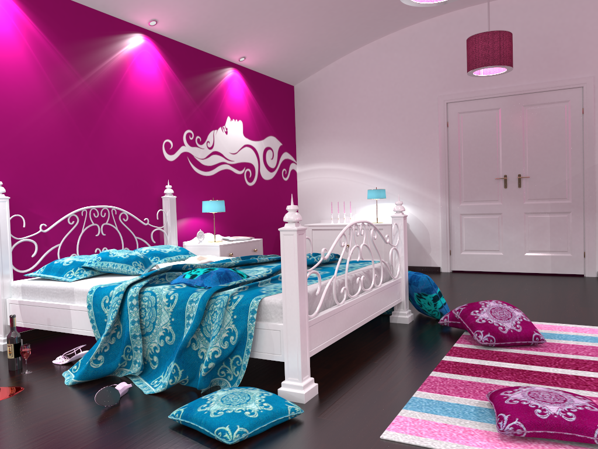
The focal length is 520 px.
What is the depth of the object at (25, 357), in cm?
286.0
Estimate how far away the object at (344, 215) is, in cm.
657.9
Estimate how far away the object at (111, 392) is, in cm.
239.7
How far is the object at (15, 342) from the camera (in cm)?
293.6
